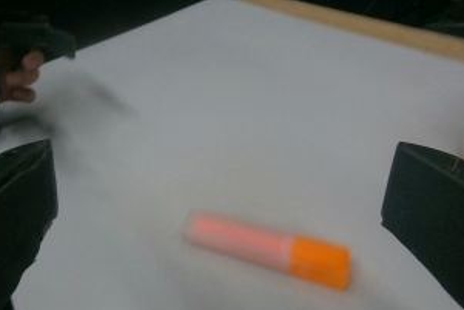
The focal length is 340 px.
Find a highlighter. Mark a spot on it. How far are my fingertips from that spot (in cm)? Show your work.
Where the fingertips would meet: pixel (211, 153), depth ≈ 11.2 cm
Highlighter: pixel (267, 250), depth ≈ 22.4 cm
Forward = object depth − fingertip depth = 22.4 − 11.2 = 11.2 cm
Right of the fingertips ≈ 4.7 cm
Down from the fingertips ≈ 7.2 cm
Total distance = √(forward² + right² + down²) = √(11.2² + 4.7² + 7.2²) = 14.1 cm
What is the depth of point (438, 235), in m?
0.072
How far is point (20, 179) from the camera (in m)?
0.071
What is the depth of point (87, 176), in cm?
32.9
